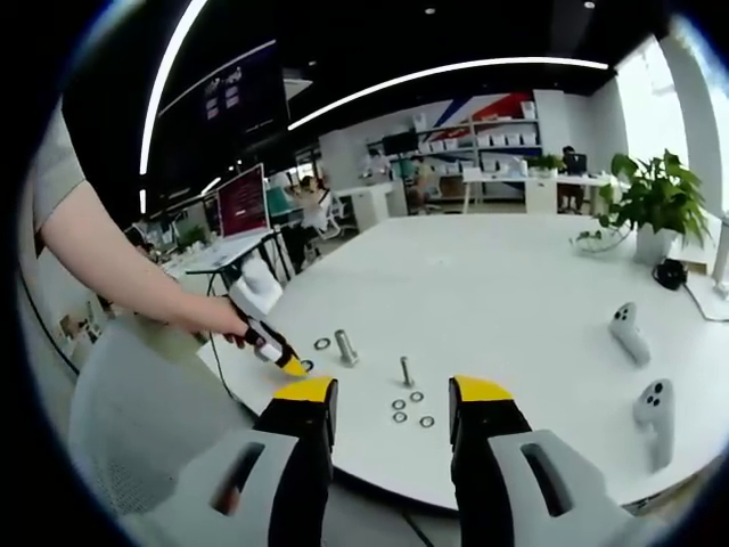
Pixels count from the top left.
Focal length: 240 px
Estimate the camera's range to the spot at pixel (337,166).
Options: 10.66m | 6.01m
6.01m
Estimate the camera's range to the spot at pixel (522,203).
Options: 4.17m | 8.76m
4.17m
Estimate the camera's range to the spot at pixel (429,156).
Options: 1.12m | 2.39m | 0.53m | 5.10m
5.10m
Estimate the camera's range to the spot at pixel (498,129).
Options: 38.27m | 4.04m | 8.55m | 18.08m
4.04m
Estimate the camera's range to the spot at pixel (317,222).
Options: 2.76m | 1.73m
2.76m
